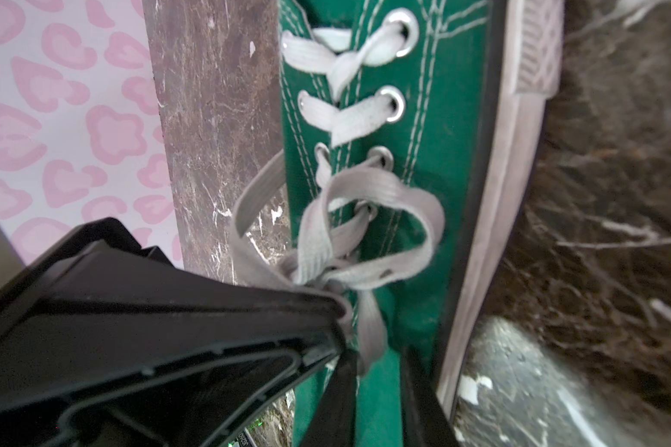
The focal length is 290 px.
<question>image from the wrist: is it up or down to get on the sneaker</question>
<answer>up</answer>
<question>How deep is the sneaker relative to the fingertips, in the gripper's pointing direction? (in centimeters) Just the number.</question>
<answer>1.7</answer>
<question>Looking down from my wrist, is the sneaker off to my left? Answer yes or no.</question>
<answer>No</answer>
